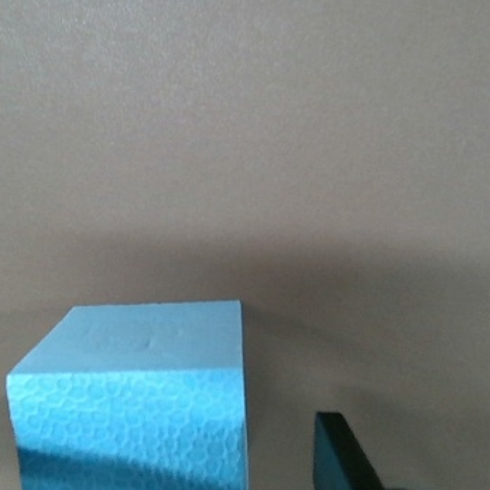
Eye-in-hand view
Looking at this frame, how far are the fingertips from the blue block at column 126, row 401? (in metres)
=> approx. 0.04m
